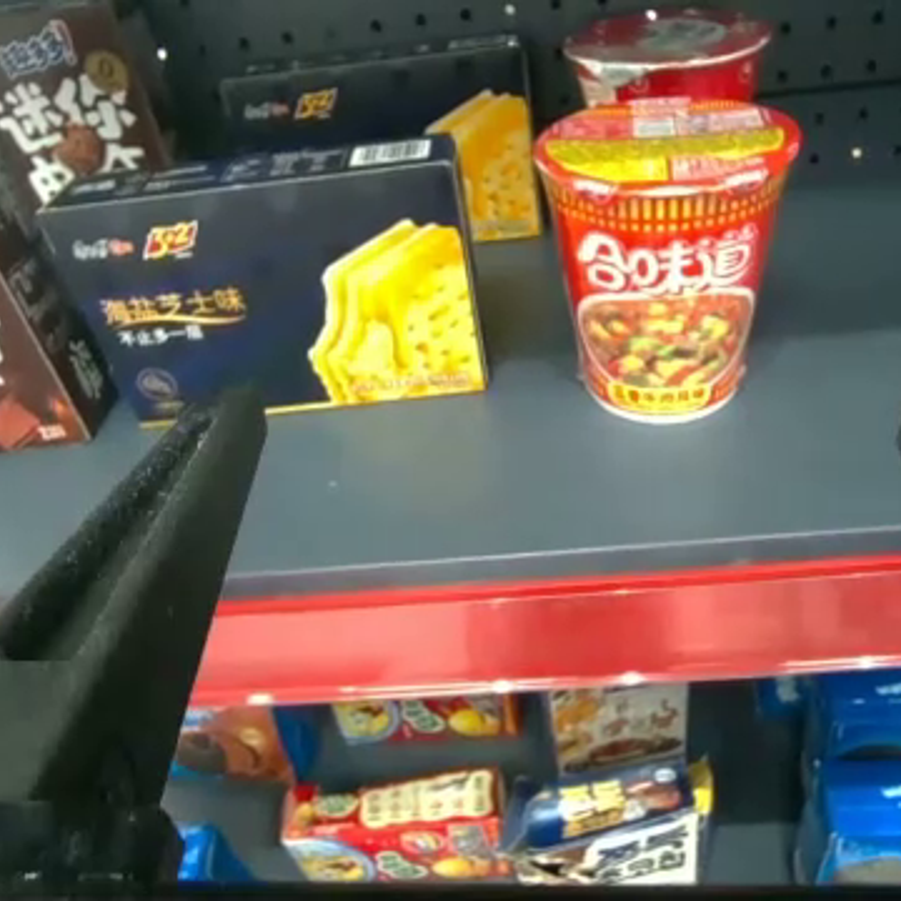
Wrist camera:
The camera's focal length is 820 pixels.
[request] What's the span of the dark blue box along its longest direction, in centimeters? A rough figure will do.
[reply] 16 centimetres end to end.
[request] 17 centimetres wide hole, the dark blue box pass or not
Write 1 for yes and 0 for no.
[reply] 1
[request] Could you check which is nearer to the camera, the noodle cup or the dark blue box?
[reply] The noodle cup is nearer.
